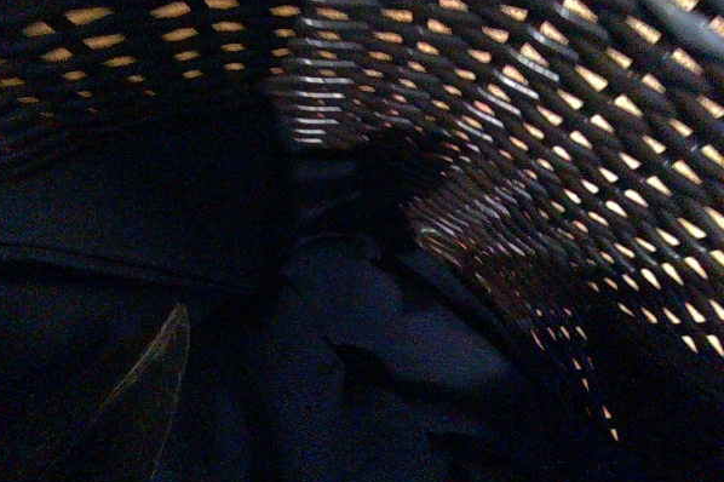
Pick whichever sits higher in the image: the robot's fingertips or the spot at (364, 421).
the robot's fingertips
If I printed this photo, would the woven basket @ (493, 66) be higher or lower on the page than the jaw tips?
higher
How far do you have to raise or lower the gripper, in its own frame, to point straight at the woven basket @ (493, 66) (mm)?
up by 37
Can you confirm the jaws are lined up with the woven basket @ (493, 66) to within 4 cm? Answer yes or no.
no
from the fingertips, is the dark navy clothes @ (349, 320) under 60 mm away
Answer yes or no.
no
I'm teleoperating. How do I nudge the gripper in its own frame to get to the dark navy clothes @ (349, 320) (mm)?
left by 3, down by 62, forward by 63
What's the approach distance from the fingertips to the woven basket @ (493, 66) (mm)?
56
